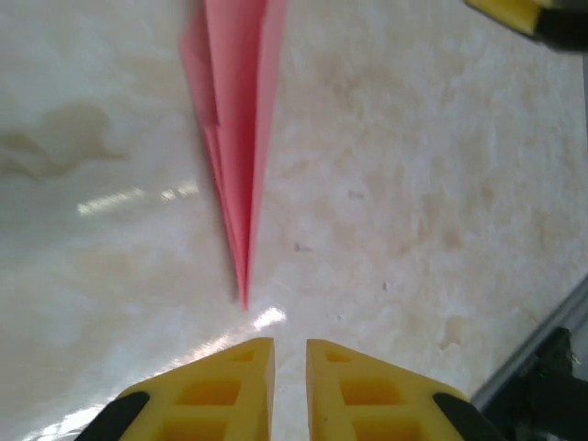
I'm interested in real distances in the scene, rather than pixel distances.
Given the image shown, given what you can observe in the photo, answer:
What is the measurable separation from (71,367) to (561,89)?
54.2 cm

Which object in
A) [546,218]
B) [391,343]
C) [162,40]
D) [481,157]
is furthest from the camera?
[546,218]

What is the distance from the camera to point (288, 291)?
0.209 metres

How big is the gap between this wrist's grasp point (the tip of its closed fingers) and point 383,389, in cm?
2.9

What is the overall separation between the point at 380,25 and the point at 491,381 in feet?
1.093

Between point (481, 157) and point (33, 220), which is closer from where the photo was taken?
point (33, 220)

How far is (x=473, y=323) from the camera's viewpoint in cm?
32.5

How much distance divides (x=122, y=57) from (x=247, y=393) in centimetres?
15.1

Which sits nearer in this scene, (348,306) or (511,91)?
(348,306)

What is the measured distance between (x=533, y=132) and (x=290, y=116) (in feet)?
1.047

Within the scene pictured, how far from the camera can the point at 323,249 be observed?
0.730ft

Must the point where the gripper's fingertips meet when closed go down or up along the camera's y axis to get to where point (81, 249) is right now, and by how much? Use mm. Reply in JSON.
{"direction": "up", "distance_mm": 24}

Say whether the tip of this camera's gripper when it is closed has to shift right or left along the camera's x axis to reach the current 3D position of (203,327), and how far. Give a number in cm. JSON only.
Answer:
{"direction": "left", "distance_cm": 4.3}

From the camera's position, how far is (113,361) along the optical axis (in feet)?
0.516

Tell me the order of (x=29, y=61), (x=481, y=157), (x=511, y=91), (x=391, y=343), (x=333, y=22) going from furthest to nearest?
(x=511, y=91)
(x=481, y=157)
(x=391, y=343)
(x=333, y=22)
(x=29, y=61)

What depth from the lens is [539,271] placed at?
403 mm

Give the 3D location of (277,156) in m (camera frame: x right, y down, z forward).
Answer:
(-0.006, -0.037, 0.202)

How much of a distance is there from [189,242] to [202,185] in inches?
1.12

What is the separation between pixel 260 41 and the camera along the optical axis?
0.632 feet

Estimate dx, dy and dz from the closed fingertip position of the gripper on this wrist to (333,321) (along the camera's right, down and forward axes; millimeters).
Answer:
(28, 28, 136)

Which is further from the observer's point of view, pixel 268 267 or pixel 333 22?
pixel 333 22

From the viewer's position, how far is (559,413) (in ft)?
1.087

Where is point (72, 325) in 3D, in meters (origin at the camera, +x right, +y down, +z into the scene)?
(-0.089, 0.042, 0.148)

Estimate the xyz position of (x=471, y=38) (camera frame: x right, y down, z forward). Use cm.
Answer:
(16.0, -16.1, 31.0)

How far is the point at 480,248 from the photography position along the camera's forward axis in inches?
12.90

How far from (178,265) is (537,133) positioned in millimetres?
409

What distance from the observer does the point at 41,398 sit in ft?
0.468
